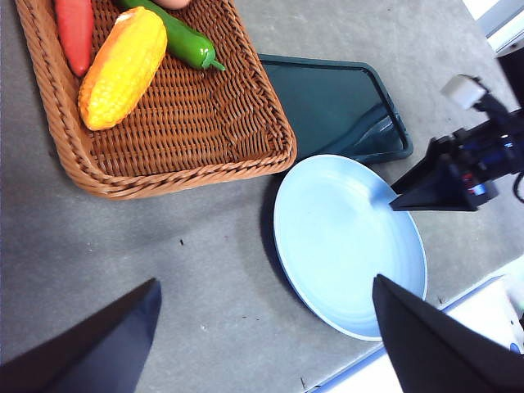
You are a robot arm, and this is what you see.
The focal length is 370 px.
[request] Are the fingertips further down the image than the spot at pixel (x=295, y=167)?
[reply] Yes.
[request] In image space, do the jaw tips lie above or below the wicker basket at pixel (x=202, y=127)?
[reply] In the image, the jaw tips are below the wicker basket at pixel (x=202, y=127).
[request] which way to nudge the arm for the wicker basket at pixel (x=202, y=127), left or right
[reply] Hmm, left.
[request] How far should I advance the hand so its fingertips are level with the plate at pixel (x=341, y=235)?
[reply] Estimated 26.8 cm.
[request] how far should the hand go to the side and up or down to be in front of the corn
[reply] The move is 11.4 cm left and 6.8 cm up.
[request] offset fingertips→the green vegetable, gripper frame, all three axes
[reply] It needs 7.8 cm left, 8.3 cm up and 28.7 cm forward.
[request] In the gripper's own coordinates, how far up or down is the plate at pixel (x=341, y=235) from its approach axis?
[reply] The up/down offset of the plate at pixel (x=341, y=235) from the tool axis, in the gripper's own frame, is 11.4 cm down.
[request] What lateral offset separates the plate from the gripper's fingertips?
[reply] About 8.0 cm right.
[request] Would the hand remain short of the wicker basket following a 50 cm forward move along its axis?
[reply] No
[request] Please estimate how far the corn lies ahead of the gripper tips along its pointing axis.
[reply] It's 21.6 cm.
